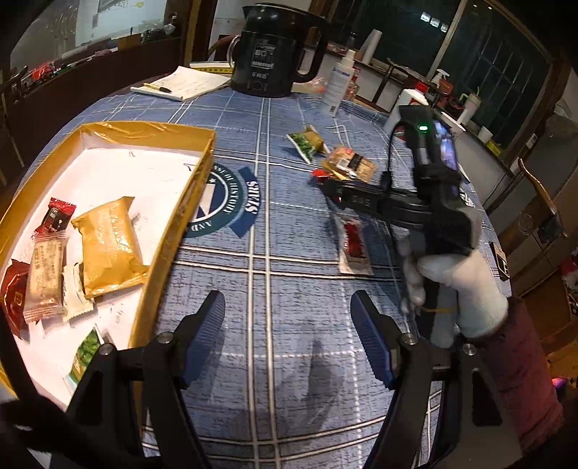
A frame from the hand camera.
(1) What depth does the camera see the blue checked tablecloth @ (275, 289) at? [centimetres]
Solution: 17.9
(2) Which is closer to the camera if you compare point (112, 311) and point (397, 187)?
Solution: point (112, 311)
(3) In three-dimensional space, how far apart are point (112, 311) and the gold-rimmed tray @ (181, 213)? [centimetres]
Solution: 9.8
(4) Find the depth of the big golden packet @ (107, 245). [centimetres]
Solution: 12.5
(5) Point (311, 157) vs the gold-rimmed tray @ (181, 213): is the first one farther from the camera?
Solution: yep
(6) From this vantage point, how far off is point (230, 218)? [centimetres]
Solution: 20.9
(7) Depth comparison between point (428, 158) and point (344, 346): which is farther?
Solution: point (344, 346)
